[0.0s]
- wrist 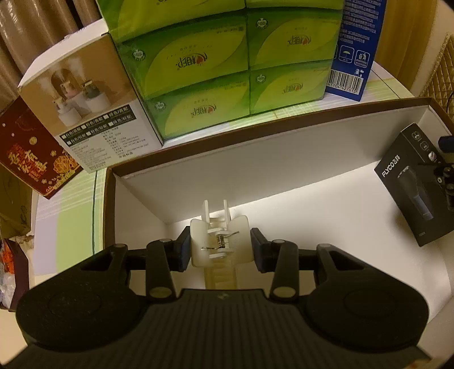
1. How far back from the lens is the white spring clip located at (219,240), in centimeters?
About 14.1 cm.
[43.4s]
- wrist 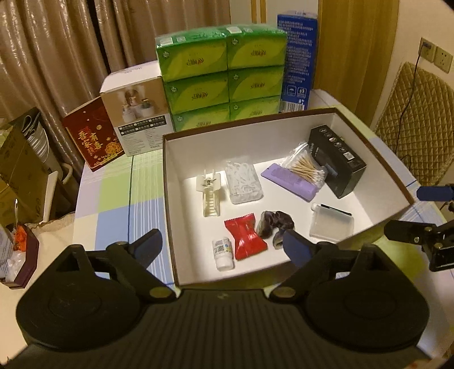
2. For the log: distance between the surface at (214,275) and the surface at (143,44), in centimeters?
About 129.6 cm.
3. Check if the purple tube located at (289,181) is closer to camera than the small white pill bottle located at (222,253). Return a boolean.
False
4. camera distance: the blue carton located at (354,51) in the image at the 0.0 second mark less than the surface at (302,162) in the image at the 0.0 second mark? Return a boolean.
False
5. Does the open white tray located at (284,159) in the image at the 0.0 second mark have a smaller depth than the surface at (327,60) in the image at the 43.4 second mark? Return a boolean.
True
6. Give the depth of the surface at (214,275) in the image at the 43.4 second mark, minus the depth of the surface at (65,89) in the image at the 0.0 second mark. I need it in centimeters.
13.5 cm.
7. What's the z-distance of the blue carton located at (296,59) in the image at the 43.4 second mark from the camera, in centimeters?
About 41.3 cm.
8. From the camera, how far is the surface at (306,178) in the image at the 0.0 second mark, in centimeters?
About 21.5 cm.
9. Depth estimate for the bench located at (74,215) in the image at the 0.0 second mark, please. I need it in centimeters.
About 25.3 cm.
